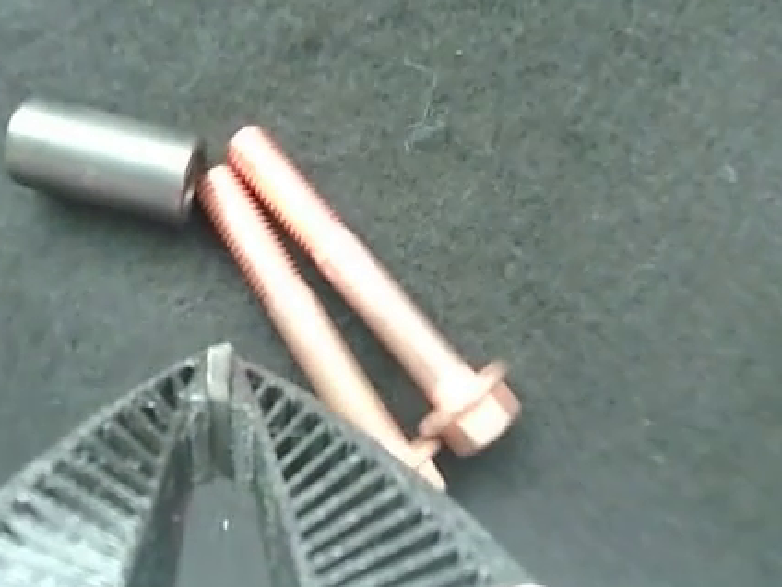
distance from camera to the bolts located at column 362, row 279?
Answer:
15.8 cm
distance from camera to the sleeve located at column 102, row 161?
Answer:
15.7 cm
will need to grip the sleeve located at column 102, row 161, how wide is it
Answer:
1.8 cm
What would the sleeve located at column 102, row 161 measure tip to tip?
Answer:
3.6 cm
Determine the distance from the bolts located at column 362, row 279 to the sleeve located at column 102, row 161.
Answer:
5.3 cm
